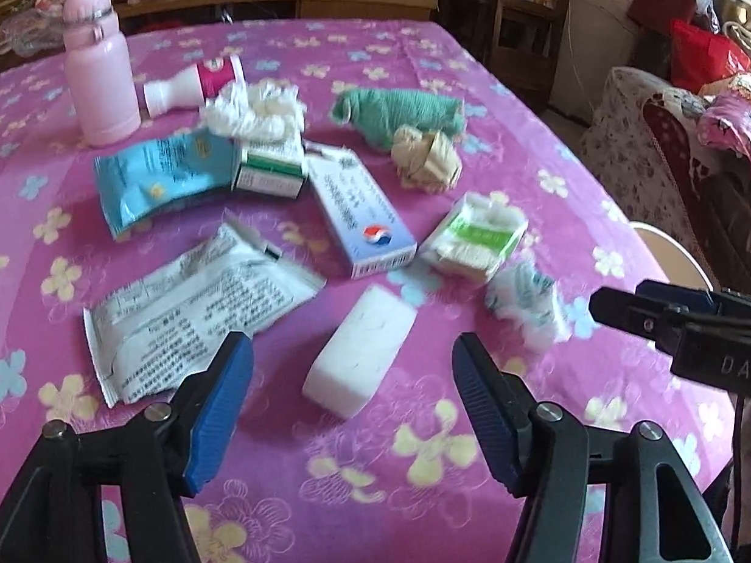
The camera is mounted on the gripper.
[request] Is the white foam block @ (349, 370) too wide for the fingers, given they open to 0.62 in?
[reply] yep
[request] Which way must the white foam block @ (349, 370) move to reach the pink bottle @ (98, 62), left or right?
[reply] left
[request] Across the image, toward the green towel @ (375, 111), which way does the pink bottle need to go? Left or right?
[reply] right
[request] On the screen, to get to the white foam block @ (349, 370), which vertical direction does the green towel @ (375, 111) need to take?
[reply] down
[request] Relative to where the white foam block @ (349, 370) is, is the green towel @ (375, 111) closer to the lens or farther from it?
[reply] farther
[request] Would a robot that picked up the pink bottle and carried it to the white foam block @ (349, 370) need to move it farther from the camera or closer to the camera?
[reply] closer
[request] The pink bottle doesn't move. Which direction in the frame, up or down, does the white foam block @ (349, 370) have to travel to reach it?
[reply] up
